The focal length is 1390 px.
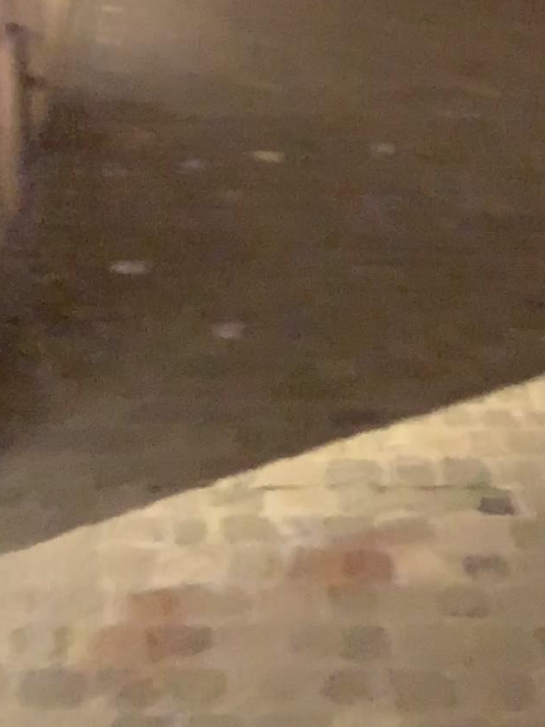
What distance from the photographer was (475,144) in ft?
14.6

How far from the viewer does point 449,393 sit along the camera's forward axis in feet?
9.48

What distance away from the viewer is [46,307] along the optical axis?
127 inches

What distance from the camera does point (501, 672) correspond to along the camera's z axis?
2084mm

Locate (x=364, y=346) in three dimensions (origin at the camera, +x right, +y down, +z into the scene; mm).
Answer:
(204, -37, 3077)

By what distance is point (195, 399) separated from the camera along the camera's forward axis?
284cm

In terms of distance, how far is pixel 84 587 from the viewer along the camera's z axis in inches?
88.9

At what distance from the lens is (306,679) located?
2064 millimetres

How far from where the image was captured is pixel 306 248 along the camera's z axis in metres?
3.59

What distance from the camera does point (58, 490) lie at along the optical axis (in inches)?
99.2
